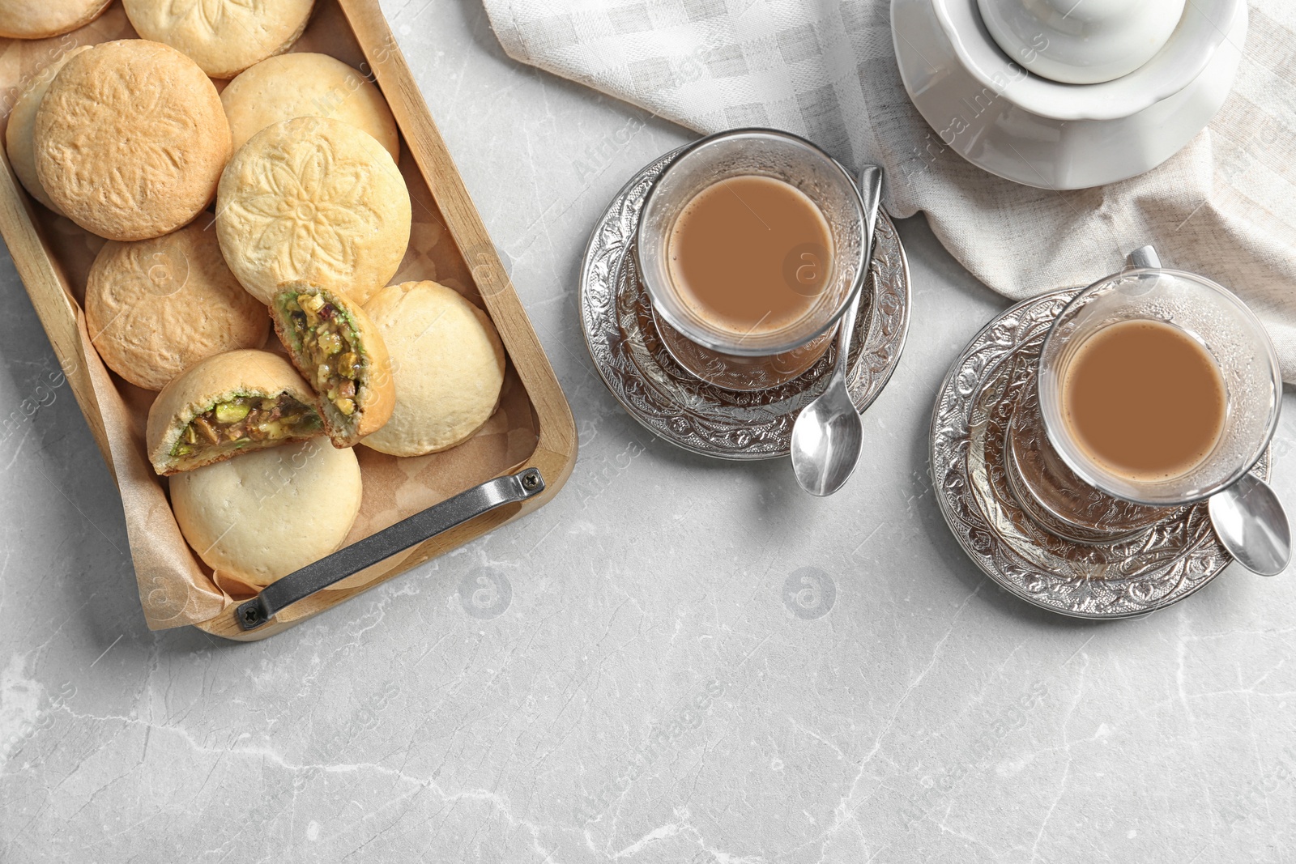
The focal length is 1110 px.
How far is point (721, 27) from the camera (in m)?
0.420
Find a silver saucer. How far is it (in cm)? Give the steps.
Position in the image: (1004, 518)
Endpoints: (950, 368), (1147, 611)
Span in the image = sqrt((1147 - 950)^2 + (611 - 368)^2) = 313 px
Actual span: about 11.2 cm
Distance = focal length * actual span / span in the image = 1110 * 11.2 / 313 = 39.7 cm
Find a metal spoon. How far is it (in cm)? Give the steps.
Position in the image: (833, 406)
Endpoints: (818, 494), (878, 168)
Span in the image = sqrt((878 - 818)^2 + (494 - 168)^2) = 331 px
Actual span: about 11.7 cm
Distance = focal length * actual span / span in the image = 1110 * 11.7 / 331 = 39.2 cm
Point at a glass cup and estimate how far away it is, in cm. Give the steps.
Position in the image: (1212, 336)
Endpoints: (1046, 525), (1238, 300)
Span in the image = sqrt((1238 - 1046)^2 + (525 - 300)^2) = 296 px
Actual span: about 9.9 cm
Distance = focal length * actual span / span in the image = 1110 * 9.9 / 296 = 37.1 cm
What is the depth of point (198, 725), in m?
0.425
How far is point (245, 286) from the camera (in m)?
0.386
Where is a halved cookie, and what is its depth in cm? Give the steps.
Position in the image: (228, 410)
Endpoints: (144, 436), (309, 388)
Span in the image = sqrt((309 - 144)^2 + (436 - 388)^2) = 172 px
Actual span: about 5.8 cm
Distance = focal length * actual span / span in the image = 1110 * 5.8 / 172 = 37.4 cm
